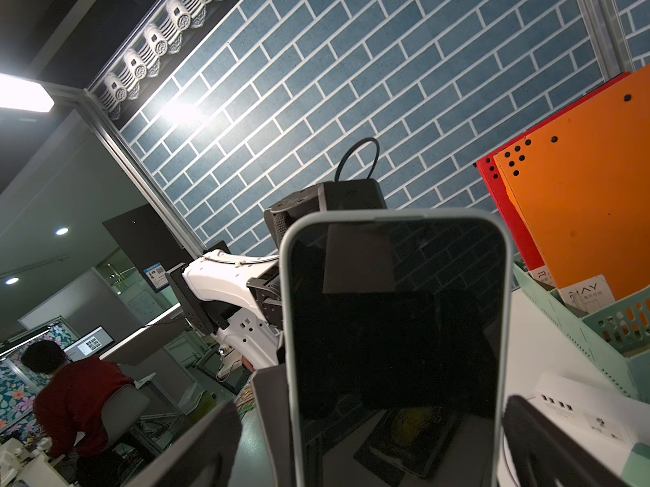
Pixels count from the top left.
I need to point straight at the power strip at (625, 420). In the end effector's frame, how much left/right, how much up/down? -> Right: 27.8 cm / down: 19.3 cm.
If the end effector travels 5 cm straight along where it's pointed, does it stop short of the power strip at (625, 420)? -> Yes.
